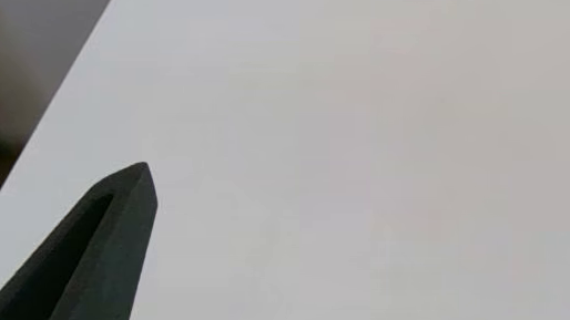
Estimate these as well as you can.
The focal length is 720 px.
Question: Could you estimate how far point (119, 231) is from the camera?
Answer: Roughly 105 mm.

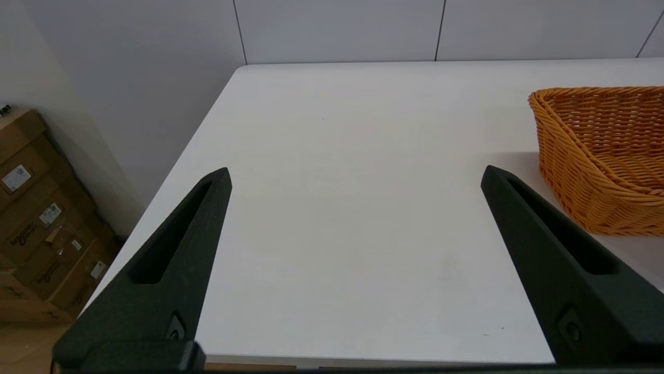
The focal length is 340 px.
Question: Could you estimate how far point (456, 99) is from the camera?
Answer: Roughly 581 mm.

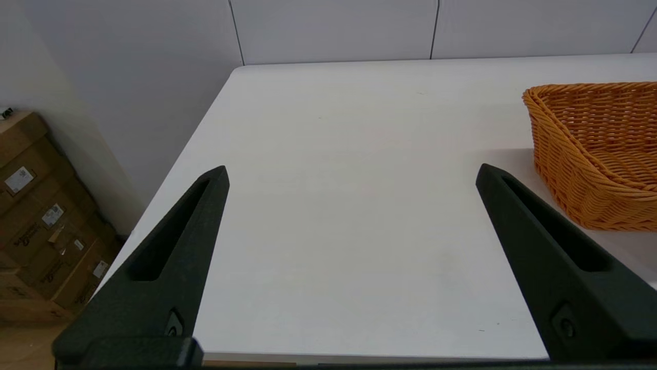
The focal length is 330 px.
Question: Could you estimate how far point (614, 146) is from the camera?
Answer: Roughly 439 mm.

